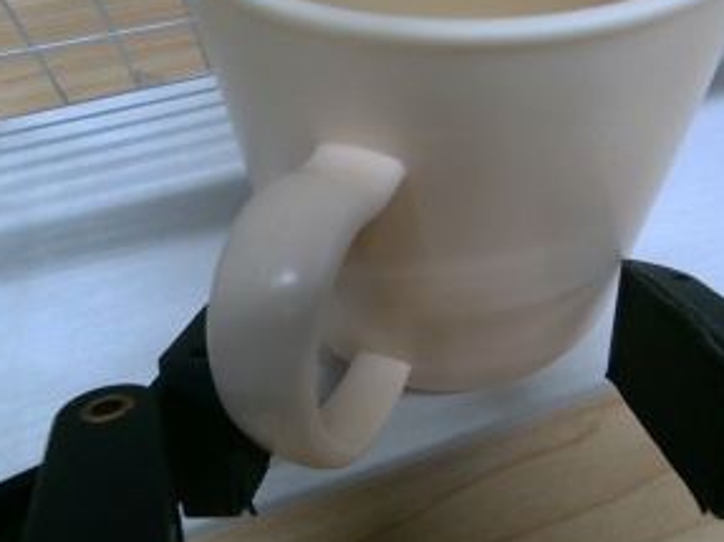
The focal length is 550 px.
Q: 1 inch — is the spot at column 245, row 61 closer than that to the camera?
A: no
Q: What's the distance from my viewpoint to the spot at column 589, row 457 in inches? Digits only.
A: 5.2
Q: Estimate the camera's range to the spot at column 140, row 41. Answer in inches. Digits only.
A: 9.4
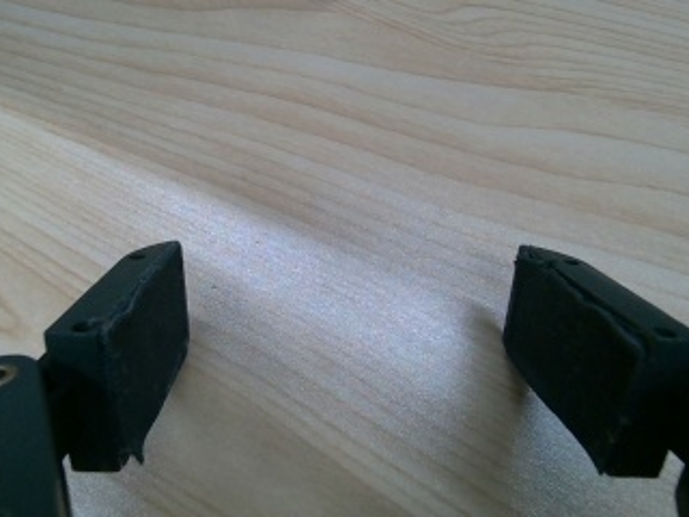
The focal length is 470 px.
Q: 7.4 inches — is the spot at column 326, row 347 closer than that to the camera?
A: yes
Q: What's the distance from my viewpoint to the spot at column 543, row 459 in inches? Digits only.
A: 3.8
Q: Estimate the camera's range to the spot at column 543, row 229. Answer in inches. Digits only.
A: 4.8
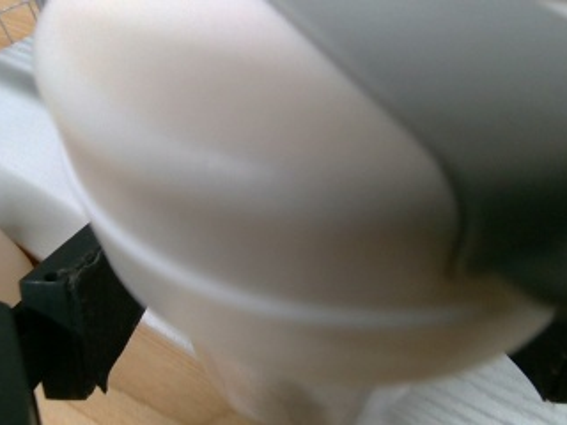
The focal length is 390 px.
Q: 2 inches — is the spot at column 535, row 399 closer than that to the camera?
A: no
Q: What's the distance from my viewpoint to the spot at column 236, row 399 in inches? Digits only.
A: 4.8
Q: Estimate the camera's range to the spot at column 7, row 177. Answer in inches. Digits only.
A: 7.6
